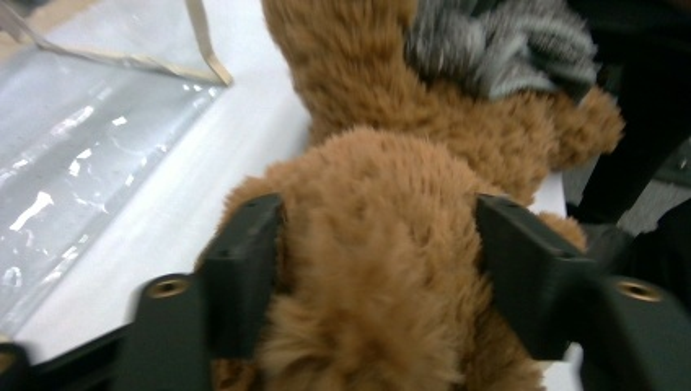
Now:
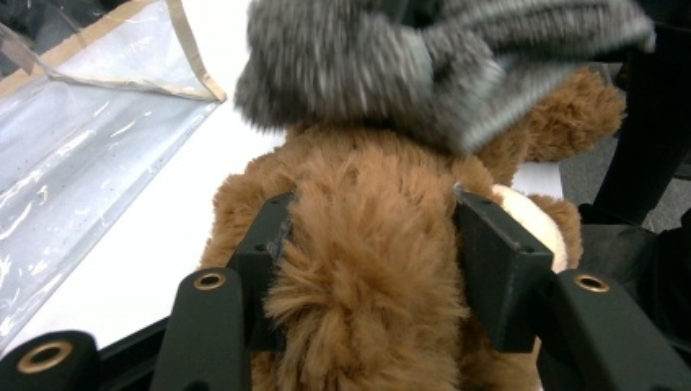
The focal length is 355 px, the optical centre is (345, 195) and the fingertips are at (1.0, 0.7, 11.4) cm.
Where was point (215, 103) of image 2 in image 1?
[221, 87]
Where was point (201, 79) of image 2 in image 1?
[207, 59]
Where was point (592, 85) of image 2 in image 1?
[601, 112]
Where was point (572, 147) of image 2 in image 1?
[574, 164]
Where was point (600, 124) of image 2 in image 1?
[601, 146]
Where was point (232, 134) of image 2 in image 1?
[242, 122]
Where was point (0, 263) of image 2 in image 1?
out of view
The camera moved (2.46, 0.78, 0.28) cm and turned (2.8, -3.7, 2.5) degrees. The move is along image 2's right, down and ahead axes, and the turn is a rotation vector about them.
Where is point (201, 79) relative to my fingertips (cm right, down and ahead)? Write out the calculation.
In image 1: (207, 59)
Lens distortion: small
Corrected for the turn = (207, 59) rotated by (-2.8, 3.7, -2.5) degrees = (230, 87)
Disparity in x = 230 - 201 = 29 px
Pixels from centre = 230 - 345 = -115 px
Depth = (focal length * move right - pixels from centre * move ahead) / disparity = (355 * 2.46 - (-115) * 0.28) / 29 = (873.3 - (-32.2)) / 29 = 905.5 / 29 = 31.2 cm
Right of the camera ~ -12.8 cm
Down from the camera ~ -10.3 cm
Offset = (right, down, depth) - fingertips = (-12.8, -10.3, 31.2) - (1.0, 0.7, 11.4) = (-13.8, -11.0, 19.8) cm
Between the fingers? no
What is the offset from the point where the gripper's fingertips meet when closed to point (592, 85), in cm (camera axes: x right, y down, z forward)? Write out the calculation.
In image 1: (601, 112)
Lens distortion: small
Corrected for the turn = (601, 112) rotated by (-2.8, 3.7, -2.5) degrees = (631, 114)
Disparity in x = 631 - 592 = 39 px
Pixels from centre = 631 - 345 = 286 px
Depth = (focal length * move right - pixels from centre * move ahead) / disparity = (355 * 2.46 - 286 * 0.28) / 39 = (873.3 - 80.08) / 39 = 793.22 / 39 = 20.3 cm
Right of the camera ~ 14.3 cm
Down from the camera ~ -6.4 cm
Offset = (right, down, depth) - fingertips = (14.3, -6.4, 20.3) - (1.0, 0.7, 11.4) = (13.3, -7.1, 8.9) cm
Between the fingers? no
